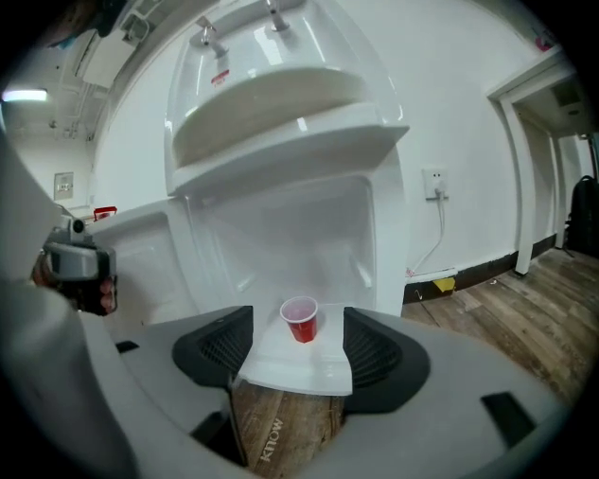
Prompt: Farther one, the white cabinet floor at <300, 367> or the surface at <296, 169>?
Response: white cabinet floor at <300, 367>

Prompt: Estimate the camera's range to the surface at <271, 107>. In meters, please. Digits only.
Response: 0.090

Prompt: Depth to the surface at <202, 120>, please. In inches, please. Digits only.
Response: 3.7

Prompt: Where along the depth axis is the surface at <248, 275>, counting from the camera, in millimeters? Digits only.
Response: 271

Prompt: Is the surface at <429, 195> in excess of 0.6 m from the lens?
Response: no

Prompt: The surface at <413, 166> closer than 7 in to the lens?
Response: no

